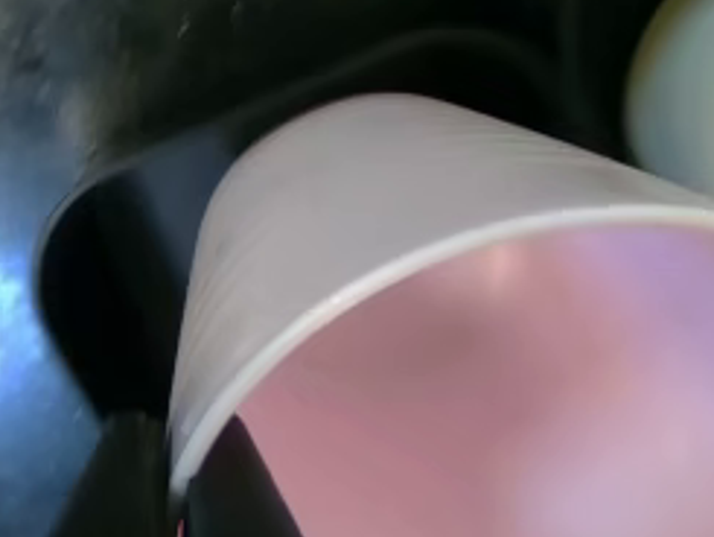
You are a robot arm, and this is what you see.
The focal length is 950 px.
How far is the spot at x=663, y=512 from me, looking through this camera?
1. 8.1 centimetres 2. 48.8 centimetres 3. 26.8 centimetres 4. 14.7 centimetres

4.

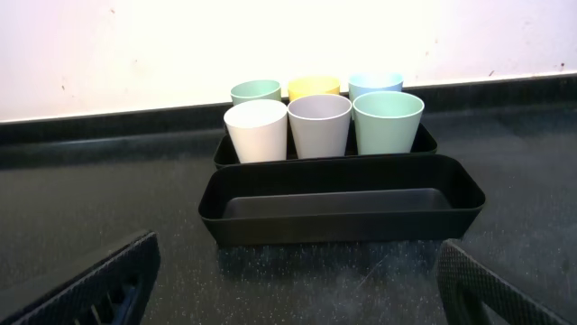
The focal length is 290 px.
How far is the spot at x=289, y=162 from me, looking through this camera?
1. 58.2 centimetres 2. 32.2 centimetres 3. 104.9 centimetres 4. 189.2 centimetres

2.

